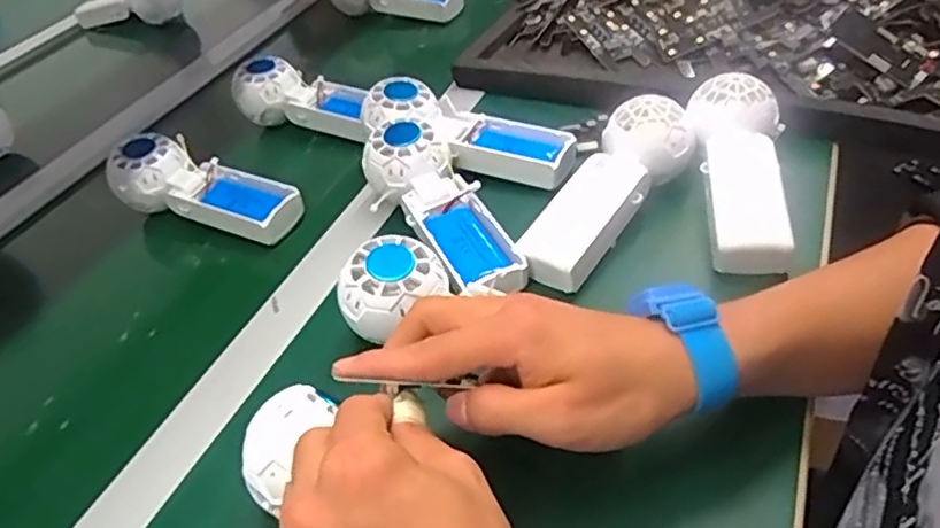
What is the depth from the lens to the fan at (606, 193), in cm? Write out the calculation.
Edges: (681, 106), (530, 277)
Real span across the line of sight ~ 15.6 cm
Span in the image = sqrt((681 - 530)**2 + (277 - 106)**2) = 228 px
Focal length ~ 710 px
Distance from the camera = focal length * real span / span in the image = 710 * 15.6 / 228 = 48.6 cm
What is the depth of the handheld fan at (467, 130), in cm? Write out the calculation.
Edges: (365, 96), (571, 170)
Real span across the line of sight ~ 17.1 cm
Span in the image = sqrt((571 - 365)**2 + (170 - 96)**2) = 219 px
Distance from the camera = focal length * real span / span in the image = 710 * 17.1 / 219 = 55.4 cm
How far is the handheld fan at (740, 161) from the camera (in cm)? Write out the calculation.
Edges: (728, 72), (750, 275)
Real span across the line of sight ~ 13.8 cm
Span in the image = sqrt((750 - 728)**2 + (275 - 72)**2) = 204 px
Distance from the camera = focal length * real span / span in the image = 710 * 13.8 / 204 = 48.0 cm
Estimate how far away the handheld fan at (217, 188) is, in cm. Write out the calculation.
Edges: (107, 158), (304, 210)
Real span across the line of sight ~ 16.2 cm
Span in the image = sqrt((304 - 107)**2 + (210 - 158)**2) = 204 px
Distance from the camera = focal length * real span / span in the image = 710 * 16.2 / 204 = 56.4 cm
